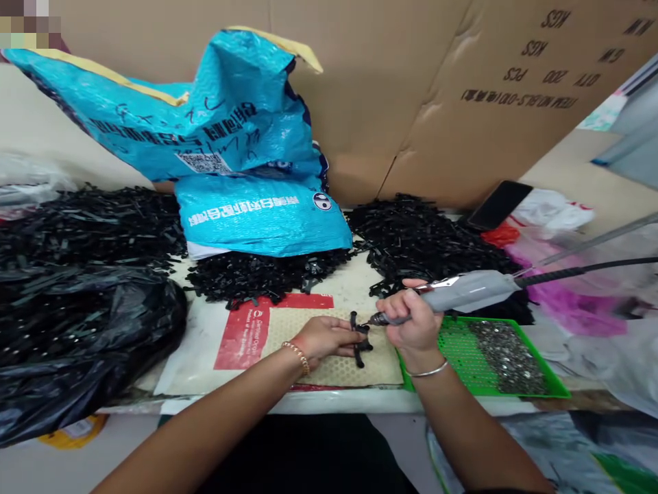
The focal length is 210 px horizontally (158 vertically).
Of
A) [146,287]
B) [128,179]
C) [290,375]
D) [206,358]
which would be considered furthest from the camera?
[128,179]

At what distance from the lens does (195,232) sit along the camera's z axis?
40.0cm

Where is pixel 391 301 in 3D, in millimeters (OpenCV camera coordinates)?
(85, 100, 309)

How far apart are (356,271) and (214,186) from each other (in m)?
0.396

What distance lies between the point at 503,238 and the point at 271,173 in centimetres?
65.3

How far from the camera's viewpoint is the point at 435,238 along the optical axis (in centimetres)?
52.7

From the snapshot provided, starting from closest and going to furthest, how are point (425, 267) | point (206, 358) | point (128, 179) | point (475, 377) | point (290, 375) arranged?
point (290, 375) < point (206, 358) < point (475, 377) < point (425, 267) < point (128, 179)

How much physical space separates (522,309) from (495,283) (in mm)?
371

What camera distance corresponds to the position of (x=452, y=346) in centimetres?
42.5

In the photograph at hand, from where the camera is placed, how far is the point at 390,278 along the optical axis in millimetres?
507

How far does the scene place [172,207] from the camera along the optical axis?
532mm

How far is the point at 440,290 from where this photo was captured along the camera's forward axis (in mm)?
271

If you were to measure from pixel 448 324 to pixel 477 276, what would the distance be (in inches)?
10.96

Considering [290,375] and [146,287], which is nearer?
[290,375]

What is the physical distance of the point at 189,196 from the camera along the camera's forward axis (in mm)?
399

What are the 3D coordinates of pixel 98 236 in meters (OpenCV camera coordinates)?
(-0.488, -0.031, 0.406)

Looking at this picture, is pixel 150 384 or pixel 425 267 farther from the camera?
pixel 425 267

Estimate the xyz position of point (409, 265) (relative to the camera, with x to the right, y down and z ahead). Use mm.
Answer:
(188, 59, 534)

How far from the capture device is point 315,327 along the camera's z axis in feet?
1.101

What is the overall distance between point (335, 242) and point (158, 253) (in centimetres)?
41.3

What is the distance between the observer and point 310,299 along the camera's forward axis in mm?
458

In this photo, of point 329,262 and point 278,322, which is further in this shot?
point 329,262

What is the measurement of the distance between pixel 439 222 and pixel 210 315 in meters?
0.592
